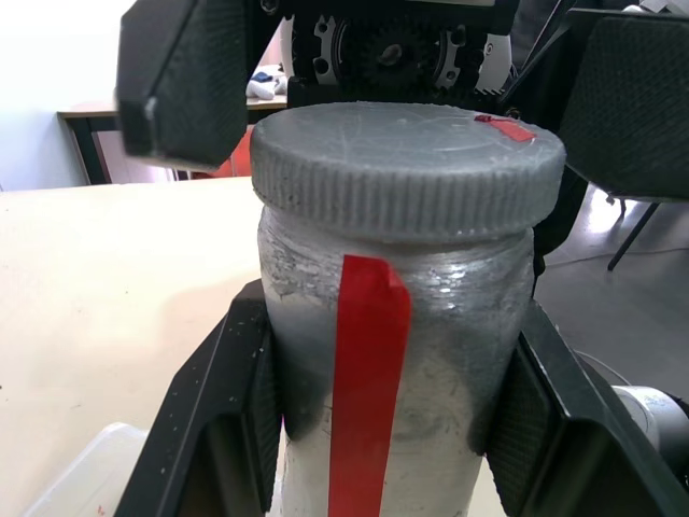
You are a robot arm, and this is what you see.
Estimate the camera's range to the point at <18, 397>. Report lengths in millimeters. Approximately 308 millimeters.
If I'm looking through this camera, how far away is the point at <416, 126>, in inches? Approximately 2.7 inches.
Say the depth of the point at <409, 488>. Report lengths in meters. Approximately 0.074 meters.
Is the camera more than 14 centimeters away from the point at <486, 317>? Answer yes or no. No.
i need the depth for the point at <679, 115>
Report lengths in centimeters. Approximately 6.3 centimeters.
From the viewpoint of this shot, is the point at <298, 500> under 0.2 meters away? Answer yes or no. Yes.
